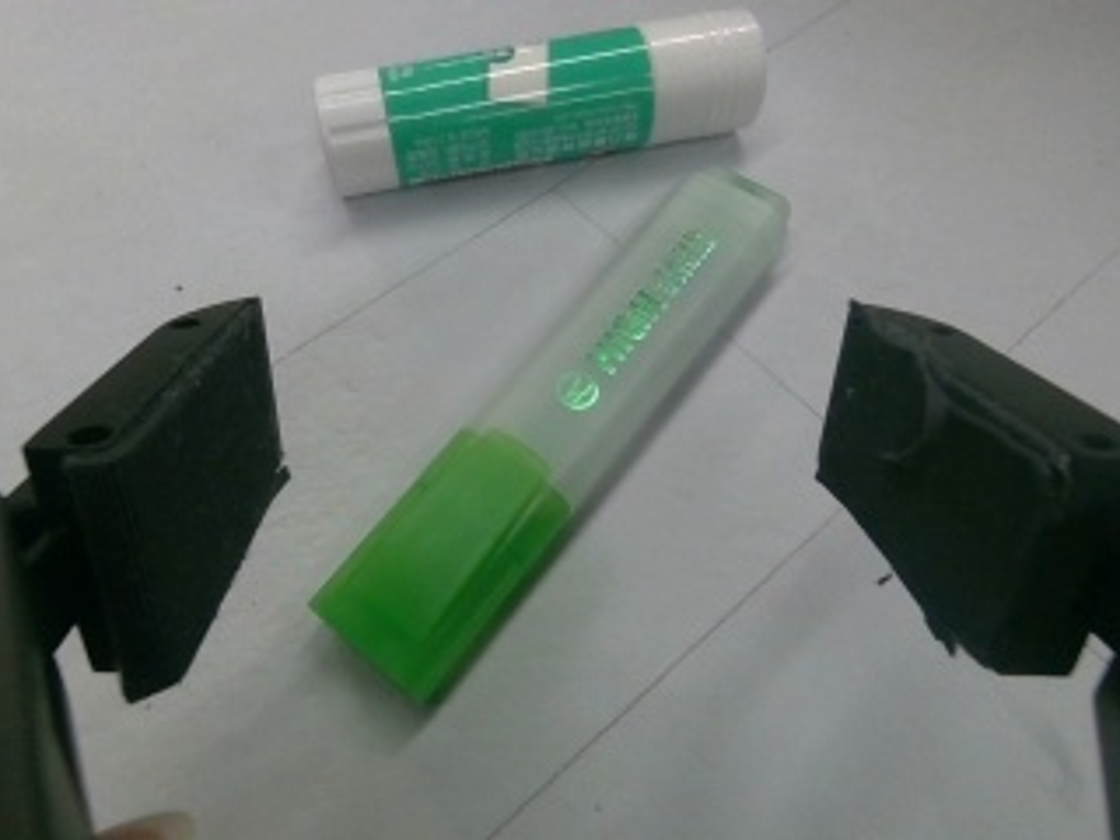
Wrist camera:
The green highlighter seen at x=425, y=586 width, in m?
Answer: About 0.023 m.
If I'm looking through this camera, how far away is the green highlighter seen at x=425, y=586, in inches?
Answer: 4.6 in or so.
